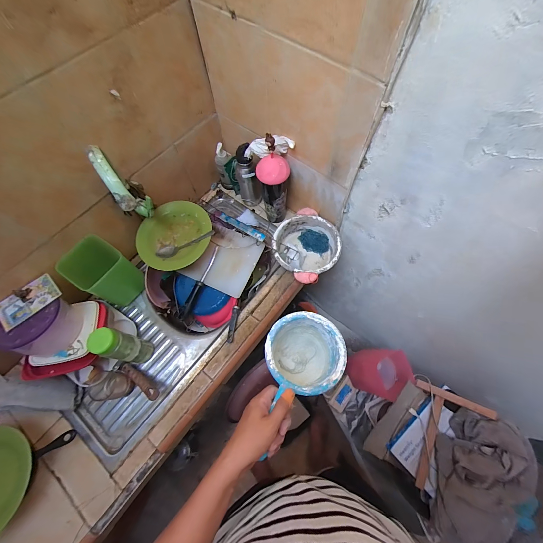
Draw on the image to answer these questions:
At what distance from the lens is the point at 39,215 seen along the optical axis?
0.599 m

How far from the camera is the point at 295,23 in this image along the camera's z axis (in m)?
0.446

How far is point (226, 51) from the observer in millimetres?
593

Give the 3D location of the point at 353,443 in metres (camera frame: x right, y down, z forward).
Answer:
(0.289, 0.606, 0.894)

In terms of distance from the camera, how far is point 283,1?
433mm

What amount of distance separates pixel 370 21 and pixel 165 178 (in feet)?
1.978

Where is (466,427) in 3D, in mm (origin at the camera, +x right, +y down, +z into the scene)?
(559, 448, 729)

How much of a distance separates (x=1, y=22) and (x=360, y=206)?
730 millimetres

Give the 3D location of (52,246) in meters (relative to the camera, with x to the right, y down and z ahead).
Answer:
(-0.688, -0.077, 0.795)

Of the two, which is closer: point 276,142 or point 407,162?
point 407,162

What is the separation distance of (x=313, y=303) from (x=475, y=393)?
0.789m

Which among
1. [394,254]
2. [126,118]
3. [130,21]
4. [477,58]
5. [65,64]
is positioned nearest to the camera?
[477,58]

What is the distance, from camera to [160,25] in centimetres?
53.9

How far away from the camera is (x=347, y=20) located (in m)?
0.388

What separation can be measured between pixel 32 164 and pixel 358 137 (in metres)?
0.690

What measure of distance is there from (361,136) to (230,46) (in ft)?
1.204

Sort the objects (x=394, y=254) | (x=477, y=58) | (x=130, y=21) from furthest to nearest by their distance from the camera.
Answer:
1. (x=394, y=254)
2. (x=130, y=21)
3. (x=477, y=58)

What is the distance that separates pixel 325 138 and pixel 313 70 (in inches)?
5.18

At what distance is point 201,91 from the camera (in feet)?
2.320

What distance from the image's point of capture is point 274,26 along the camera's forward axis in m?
0.473

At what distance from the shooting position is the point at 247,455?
0.378m

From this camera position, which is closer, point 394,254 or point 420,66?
point 420,66

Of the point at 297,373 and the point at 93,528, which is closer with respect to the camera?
the point at 297,373
